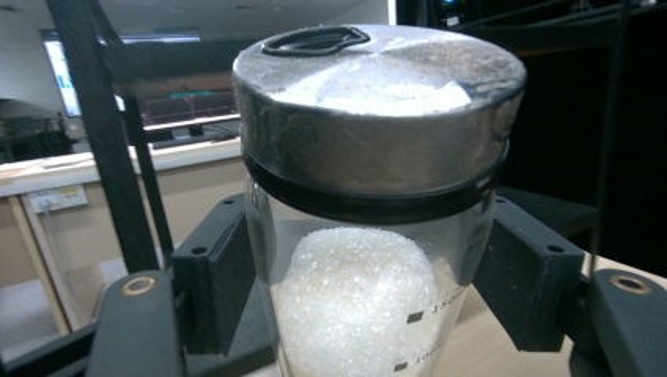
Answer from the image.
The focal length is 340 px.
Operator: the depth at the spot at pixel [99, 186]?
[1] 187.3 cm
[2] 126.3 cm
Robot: [2]
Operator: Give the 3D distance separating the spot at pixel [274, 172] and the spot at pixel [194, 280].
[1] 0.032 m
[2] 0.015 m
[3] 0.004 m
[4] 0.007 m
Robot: [1]
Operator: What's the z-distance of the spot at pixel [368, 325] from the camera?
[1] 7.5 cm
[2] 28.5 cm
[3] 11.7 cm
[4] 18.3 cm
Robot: [1]
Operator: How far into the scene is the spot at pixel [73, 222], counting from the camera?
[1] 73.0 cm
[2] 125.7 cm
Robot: [2]
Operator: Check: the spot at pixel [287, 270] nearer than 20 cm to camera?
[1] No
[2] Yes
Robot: [2]
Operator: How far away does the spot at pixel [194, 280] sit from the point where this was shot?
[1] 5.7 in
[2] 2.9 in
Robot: [2]
